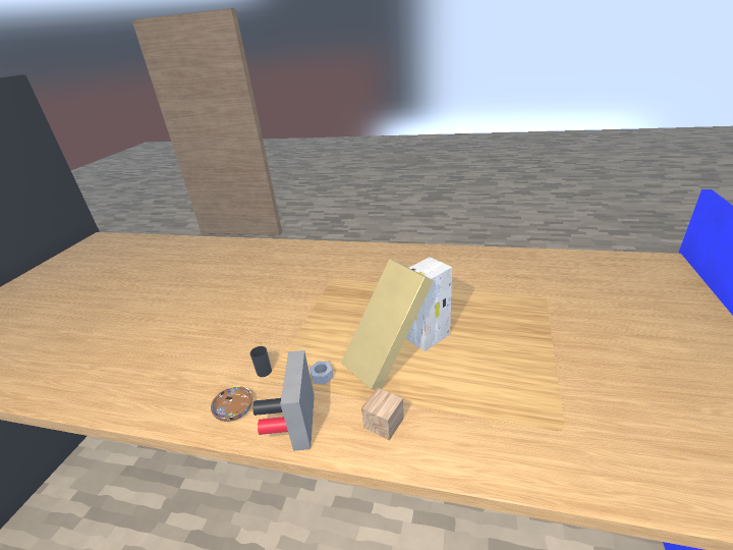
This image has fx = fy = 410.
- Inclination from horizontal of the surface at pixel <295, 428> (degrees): 90
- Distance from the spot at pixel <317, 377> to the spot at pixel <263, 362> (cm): 11
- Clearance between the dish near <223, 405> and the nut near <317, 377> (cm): 11
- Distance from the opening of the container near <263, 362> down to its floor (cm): 4
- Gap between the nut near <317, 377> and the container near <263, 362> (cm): 8
